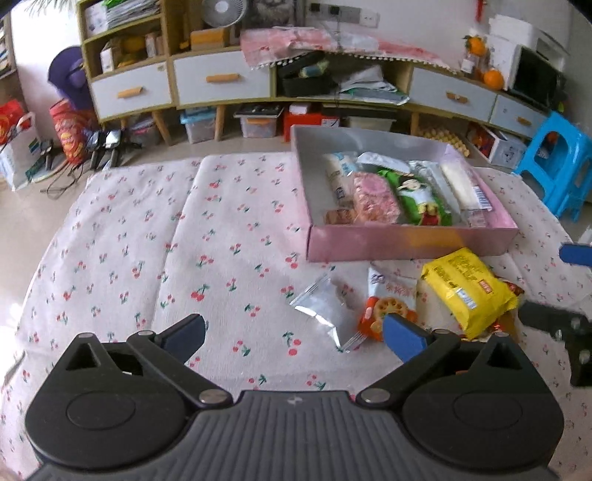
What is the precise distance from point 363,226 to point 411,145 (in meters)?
0.229

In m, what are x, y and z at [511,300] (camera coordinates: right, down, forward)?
(0.182, 0.041, 0.174)

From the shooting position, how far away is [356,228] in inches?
8.28

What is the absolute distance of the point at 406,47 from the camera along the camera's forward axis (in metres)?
0.784

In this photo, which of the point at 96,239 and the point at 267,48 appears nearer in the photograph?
the point at 96,239

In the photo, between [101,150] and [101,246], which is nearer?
[101,246]

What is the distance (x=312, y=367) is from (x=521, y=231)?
348 mm

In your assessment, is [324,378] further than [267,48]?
No

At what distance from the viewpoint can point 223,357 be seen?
18.1 centimetres

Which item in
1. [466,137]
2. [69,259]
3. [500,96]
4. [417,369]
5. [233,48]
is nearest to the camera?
[417,369]

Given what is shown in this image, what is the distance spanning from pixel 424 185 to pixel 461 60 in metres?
1.110

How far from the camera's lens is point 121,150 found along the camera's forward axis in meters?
0.933

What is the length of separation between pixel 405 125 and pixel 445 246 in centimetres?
112.8

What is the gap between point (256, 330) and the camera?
19.7cm

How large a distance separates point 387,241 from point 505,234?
0.488ft

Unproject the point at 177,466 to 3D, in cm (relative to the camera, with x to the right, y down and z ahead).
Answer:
(-2.1, 3.9, 3.5)

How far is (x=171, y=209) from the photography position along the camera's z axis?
0.284 m

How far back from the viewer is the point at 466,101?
87.9cm

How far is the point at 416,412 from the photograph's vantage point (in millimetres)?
50

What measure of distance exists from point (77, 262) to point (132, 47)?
42.69 inches

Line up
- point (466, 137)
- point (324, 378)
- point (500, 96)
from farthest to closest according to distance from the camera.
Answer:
point (466, 137), point (500, 96), point (324, 378)

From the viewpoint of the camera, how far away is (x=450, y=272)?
210 mm

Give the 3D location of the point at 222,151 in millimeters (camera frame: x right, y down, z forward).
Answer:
(-272, -386, 993)
